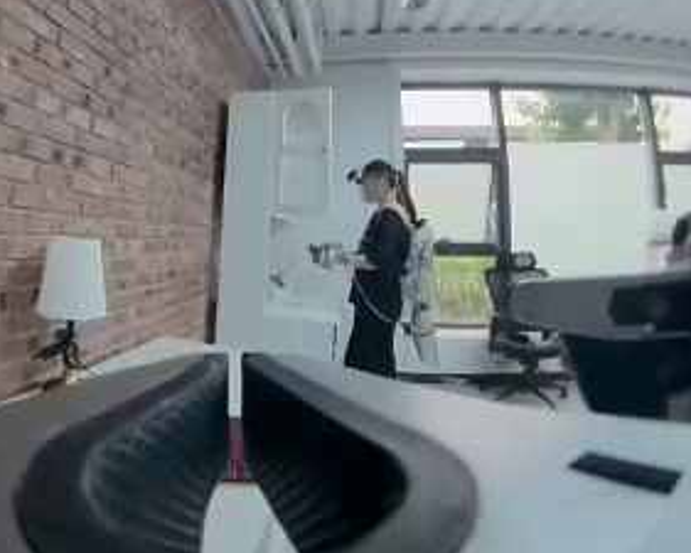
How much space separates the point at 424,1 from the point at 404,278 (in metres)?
1.560

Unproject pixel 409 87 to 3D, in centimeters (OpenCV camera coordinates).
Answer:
(65.9, -166.6, 315.1)

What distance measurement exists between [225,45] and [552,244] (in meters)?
3.094

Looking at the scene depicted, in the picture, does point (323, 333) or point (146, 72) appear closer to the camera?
point (146, 72)

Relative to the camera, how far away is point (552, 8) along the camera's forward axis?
7.885 feet

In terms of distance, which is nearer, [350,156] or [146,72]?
[146,72]

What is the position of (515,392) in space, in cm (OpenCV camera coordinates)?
(126.6, 88.0, 287.6)

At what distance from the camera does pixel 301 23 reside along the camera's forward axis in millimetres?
1959

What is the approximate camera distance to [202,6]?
1359 mm

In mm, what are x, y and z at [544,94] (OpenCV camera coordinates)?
(1930, -1527, 3141)

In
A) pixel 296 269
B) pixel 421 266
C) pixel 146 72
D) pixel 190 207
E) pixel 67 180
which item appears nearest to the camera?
pixel 67 180

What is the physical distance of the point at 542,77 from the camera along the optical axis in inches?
118.67

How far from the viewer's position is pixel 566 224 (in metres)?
3.258

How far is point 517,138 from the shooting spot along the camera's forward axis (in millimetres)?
3194

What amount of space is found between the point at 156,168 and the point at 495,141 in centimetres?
297.7

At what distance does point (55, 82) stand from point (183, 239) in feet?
3.028

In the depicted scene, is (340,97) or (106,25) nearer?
(106,25)

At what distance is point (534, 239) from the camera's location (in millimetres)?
3277

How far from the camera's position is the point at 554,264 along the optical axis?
3.295m

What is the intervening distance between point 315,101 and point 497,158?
2112 millimetres

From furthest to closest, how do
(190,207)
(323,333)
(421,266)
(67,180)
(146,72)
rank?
1. (421,266)
2. (323,333)
3. (190,207)
4. (146,72)
5. (67,180)

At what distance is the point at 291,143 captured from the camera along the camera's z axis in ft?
5.711

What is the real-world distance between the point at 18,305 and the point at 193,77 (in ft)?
4.032
